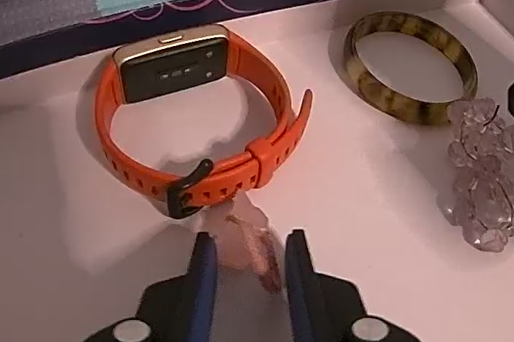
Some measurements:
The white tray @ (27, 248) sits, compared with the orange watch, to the left in the photo.
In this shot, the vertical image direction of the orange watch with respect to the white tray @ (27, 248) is up.
